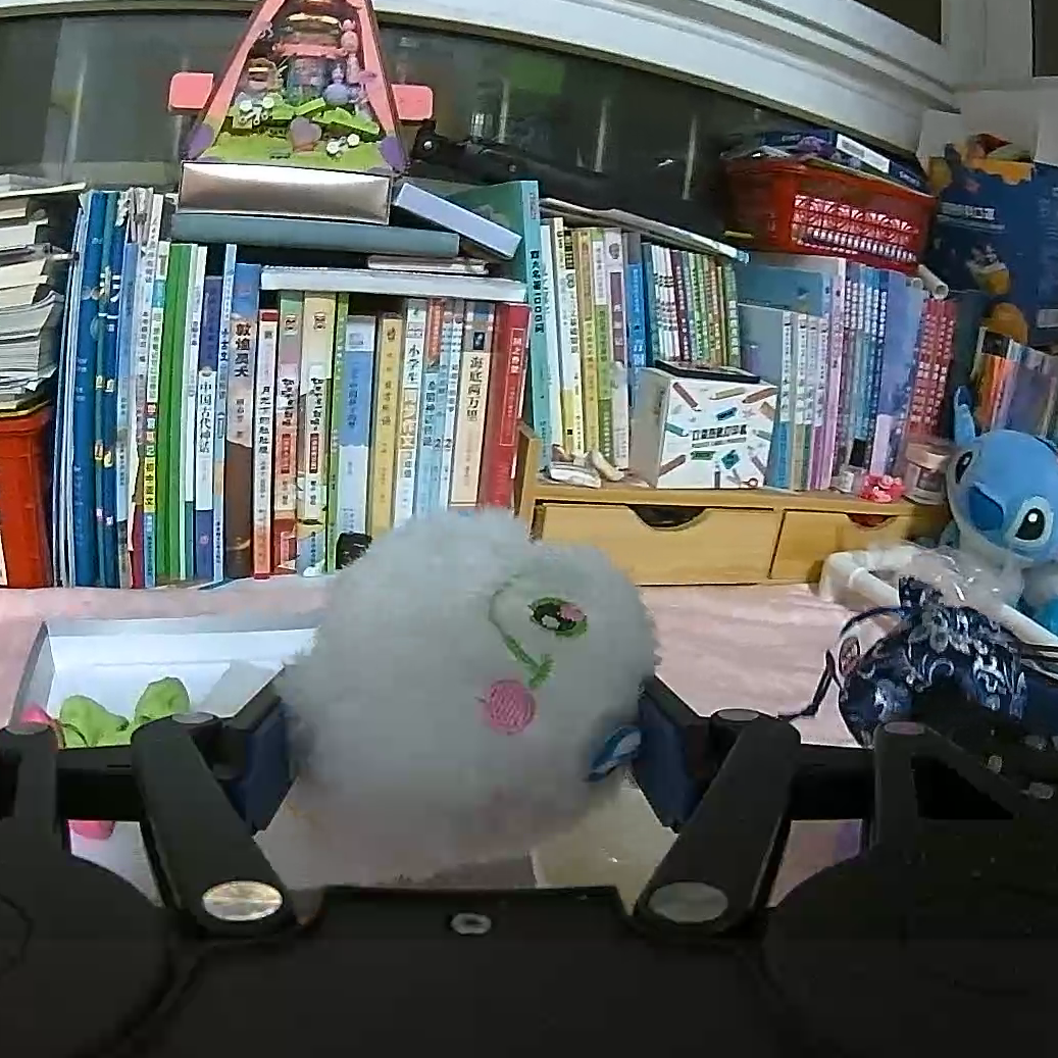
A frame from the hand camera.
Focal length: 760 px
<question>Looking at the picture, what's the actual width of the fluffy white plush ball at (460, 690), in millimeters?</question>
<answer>About 62 mm across.</answer>
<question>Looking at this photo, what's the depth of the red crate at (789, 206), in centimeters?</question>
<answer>I'd say 64.5 cm.</answer>
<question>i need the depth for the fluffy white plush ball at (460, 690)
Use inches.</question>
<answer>I'd estimate 4.9 in.</answer>
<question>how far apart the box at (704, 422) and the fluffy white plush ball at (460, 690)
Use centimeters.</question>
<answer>About 54.8 cm apart.</answer>
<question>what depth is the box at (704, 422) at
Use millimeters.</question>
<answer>Depth: 626 mm.</answer>
